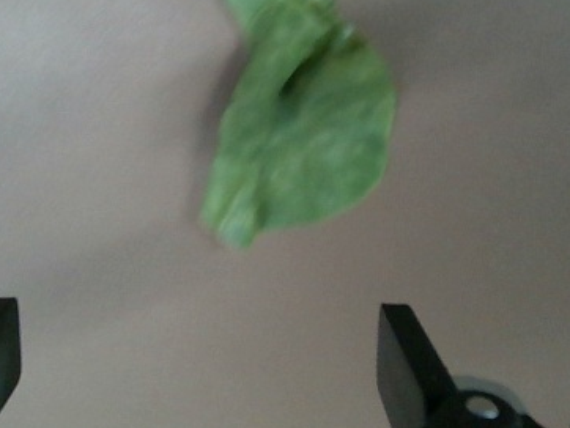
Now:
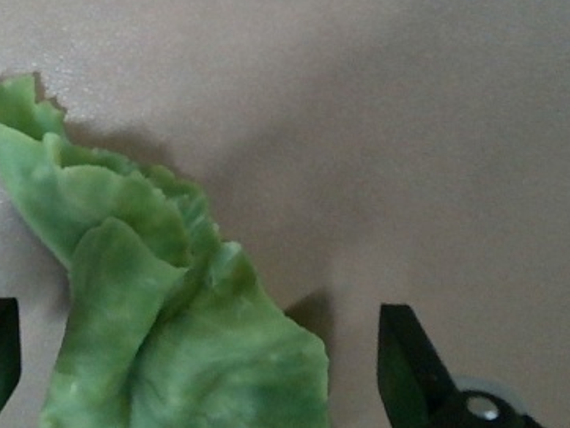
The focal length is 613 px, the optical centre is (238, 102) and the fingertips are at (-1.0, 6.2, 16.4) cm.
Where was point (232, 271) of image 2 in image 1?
[349, 41]
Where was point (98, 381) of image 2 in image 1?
[265, 90]
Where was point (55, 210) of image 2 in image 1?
out of view
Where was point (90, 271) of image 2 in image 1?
[268, 26]
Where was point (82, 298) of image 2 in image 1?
[261, 40]
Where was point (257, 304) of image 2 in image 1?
[365, 56]
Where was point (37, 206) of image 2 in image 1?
out of view
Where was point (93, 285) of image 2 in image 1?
[270, 34]
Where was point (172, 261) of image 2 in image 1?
[319, 24]
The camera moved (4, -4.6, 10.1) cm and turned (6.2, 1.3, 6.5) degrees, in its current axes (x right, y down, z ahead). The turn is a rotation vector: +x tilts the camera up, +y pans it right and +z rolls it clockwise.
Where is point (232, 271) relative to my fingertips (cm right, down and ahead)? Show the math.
Same point in image 1: (349, 41)
Lens distortion: small
Without the rotation = (349, 41) rotated by (-6.2, -1.3, -6.5) degrees = (330, 96)
Disparity in y = 96 - 271 = -175 px
Pixels from centre = 96 - 102 = -6 px
Depth = (focal length * move down - pixels from centre * move ahead) / disparity = (613 * (-4.6) - (-6) * 10.1) / (-175) = (-2819.8 - (-60.6)) / (-175) = -2759.2 / (-175) = 15.8 cm
Right of the camera = (x - centre x) * depth / focal length = (232 - 238) * 15.8 / 613 = -0.2 cm
Down from the camera = (y - centre y) * depth / focal length = (271 - 102) * 15.8 / 613 = 4.4 cm
Offset = (right, down, depth) - fingertips = (-0.2, 4.4, 15.8) - (-1.0, 6.2, 16.4) = (0.8, -1.8, -0.6) cm
Is that point where the fingertips would close? no
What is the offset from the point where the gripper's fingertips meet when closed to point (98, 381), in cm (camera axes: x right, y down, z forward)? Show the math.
Same point in image 1: (265, 90)
Lens distortion: small
Without the rotation = (265, 90) rotated by (-6.2, -1.3, -6.5) degrees = (253, 154)
Disparity in y = 154 - 381 = -227 px
Pixels from centre = 154 - 102 = 52 px
Depth = (focal length * move down - pixels from centre * move ahead) / disparity = (613 * (-4.6) - 52 * 10.1) / (-227) = (-2819.8 - 525.2) / (-227) = -3345 / (-227) = 14.7 cm
Right of the camera = (x - centre x) * depth / focal length = (98 - 238) * 14.7 / 613 = -3.4 cm
Down from the camera = (y - centre y) * depth / focal length = (381 - 102) * 14.7 / 613 = 6.7 cm
Offset = (right, down, depth) - fingertips = (-3.4, 6.7, 14.7) - (-1.0, 6.2, 16.4) = (-2.4, 0.5, -1.7) cm
Is that point where the fingertips would close? maybe
